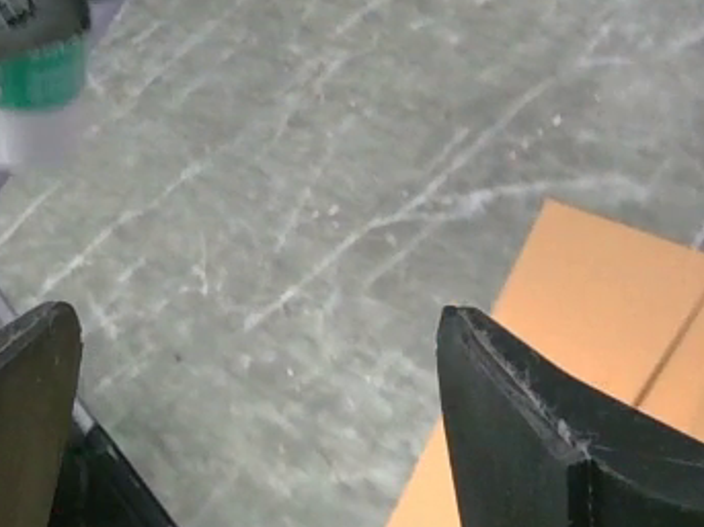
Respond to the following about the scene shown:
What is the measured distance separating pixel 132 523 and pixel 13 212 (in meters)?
0.30

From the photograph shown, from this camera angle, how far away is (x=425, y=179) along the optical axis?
20.66 inches

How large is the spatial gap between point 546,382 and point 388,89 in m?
0.47

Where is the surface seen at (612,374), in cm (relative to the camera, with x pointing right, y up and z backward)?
(12.3, -5.2, -43.5)

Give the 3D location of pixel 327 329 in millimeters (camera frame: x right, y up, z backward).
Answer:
(-16, -38, -530)

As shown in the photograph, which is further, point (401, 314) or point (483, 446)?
point (401, 314)

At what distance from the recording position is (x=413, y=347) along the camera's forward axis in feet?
1.63

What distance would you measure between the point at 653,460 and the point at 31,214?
69.3 cm

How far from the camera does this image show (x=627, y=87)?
0.48m

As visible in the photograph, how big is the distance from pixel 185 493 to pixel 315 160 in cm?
22.3

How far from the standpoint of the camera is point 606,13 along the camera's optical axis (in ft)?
1.63

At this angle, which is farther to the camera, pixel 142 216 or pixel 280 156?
pixel 142 216

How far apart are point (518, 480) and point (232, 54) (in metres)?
0.58

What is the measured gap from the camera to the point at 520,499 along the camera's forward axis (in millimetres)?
98

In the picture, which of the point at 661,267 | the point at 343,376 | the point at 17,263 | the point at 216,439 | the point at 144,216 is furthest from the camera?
the point at 17,263

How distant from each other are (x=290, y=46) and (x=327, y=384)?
0.794 ft

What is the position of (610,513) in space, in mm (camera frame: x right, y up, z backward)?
(20, -20, -72)

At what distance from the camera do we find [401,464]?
482mm

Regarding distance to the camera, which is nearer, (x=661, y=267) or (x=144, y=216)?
(x=661, y=267)

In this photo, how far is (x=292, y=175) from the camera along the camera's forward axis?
57.9 cm

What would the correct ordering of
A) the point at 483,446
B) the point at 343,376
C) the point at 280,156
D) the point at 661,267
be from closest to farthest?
the point at 483,446
the point at 661,267
the point at 343,376
the point at 280,156

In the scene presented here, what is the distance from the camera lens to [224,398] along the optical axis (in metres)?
0.55

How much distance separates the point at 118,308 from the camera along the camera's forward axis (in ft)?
2.06
